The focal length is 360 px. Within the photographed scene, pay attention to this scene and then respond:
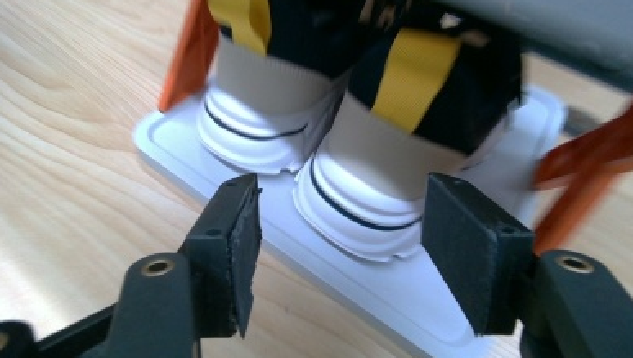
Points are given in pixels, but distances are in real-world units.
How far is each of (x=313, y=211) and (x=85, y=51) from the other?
9.69 inches

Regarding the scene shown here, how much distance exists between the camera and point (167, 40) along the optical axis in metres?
0.311

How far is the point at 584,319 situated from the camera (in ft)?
0.173

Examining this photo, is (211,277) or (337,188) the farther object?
(337,188)

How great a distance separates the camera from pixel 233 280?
2.84 inches

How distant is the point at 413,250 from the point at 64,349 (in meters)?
0.171

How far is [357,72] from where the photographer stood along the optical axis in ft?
0.512

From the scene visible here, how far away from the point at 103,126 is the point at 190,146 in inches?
2.66

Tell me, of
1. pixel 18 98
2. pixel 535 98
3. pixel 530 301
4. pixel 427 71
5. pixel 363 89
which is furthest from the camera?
pixel 535 98

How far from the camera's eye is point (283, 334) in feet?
0.577

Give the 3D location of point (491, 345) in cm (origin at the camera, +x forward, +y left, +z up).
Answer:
(18.5, -9.1, -8.6)

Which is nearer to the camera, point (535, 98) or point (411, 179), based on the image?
point (411, 179)

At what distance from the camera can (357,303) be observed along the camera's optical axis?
7.19 inches

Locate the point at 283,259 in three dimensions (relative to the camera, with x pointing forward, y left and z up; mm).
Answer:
(196, 18, -44)

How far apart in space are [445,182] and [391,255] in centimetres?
11.0

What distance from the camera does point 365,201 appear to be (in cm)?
17.4

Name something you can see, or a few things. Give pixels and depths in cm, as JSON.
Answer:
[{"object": "cups", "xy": [359, 195], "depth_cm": 17.5}, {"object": "orange posts", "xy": [190, 53], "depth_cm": 23.2}]

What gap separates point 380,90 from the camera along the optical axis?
148 millimetres
